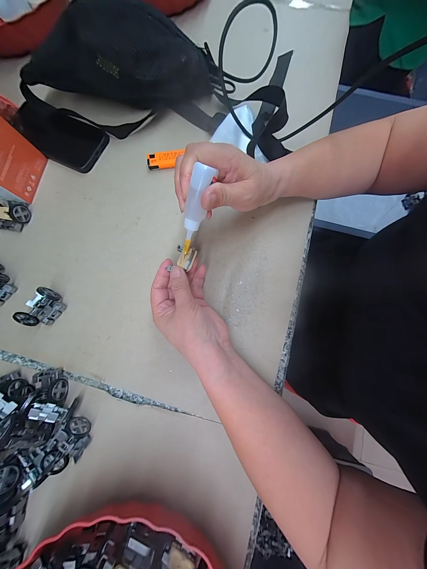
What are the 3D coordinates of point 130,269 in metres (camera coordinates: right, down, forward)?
(-0.121, -0.023, 0.275)

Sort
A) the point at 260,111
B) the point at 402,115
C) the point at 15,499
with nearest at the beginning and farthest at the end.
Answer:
the point at 15,499 → the point at 402,115 → the point at 260,111

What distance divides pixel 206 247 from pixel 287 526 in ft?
1.009

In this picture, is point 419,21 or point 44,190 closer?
point 44,190

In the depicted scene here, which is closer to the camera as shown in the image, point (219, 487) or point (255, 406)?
point (255, 406)

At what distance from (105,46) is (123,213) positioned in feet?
0.686

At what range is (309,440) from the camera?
0.196 metres

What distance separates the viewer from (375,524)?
14.0 cm

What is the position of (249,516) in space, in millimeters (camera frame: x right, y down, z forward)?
(43, 273, 221)

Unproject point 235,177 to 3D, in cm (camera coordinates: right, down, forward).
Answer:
(2.2, -10.8, 19.0)

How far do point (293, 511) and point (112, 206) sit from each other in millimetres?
420

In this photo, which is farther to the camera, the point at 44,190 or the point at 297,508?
the point at 44,190

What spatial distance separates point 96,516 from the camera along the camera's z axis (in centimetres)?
18.3

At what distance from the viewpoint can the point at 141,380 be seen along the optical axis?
24.7cm

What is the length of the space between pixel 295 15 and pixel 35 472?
0.847 m

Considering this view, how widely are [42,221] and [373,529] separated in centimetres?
50.2

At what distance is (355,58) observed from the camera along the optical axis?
48.4 cm

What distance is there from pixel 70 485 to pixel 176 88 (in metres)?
0.561

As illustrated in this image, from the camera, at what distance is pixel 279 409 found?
0.205m

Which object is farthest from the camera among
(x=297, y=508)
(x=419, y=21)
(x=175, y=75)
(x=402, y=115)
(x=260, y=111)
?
(x=419, y=21)

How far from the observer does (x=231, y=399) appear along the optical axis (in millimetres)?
191

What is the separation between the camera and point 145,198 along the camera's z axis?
0.298 m

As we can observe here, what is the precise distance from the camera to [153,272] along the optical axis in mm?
273
